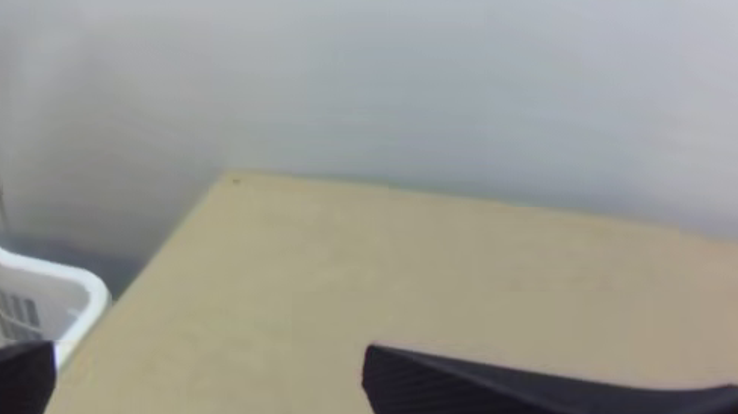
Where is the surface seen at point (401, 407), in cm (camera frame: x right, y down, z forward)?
(0.8, 3.7, 9.4)

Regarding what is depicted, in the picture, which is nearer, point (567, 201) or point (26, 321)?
point (26, 321)

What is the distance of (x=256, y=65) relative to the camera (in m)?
0.542

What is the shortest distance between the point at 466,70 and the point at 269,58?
21.0 cm

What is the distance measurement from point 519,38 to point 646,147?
0.671ft

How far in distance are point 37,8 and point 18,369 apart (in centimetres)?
62.1

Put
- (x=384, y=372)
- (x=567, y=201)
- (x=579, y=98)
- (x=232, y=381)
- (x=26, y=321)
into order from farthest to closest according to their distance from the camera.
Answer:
(x=567, y=201)
(x=579, y=98)
(x=26, y=321)
(x=232, y=381)
(x=384, y=372)

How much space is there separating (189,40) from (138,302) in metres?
0.301

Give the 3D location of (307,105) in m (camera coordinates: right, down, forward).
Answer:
(-0.064, -0.111, 0.562)

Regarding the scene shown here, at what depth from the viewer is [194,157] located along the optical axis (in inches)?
23.61

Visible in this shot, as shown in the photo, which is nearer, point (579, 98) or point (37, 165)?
point (579, 98)

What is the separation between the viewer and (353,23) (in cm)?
51.5

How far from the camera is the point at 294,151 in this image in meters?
0.590

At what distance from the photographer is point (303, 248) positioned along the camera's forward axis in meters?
0.478

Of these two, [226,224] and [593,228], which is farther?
[593,228]

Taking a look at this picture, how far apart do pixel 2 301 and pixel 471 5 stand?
0.578m

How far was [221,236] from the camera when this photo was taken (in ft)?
1.593

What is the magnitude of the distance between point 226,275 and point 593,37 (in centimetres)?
44.8

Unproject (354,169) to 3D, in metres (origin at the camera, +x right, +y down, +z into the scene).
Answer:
(-0.016, -0.042, 0.597)

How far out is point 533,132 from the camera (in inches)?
22.12

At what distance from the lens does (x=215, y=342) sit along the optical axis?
0.363 m

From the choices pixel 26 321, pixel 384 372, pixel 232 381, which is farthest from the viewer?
pixel 26 321

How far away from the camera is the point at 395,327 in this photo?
39.6 centimetres
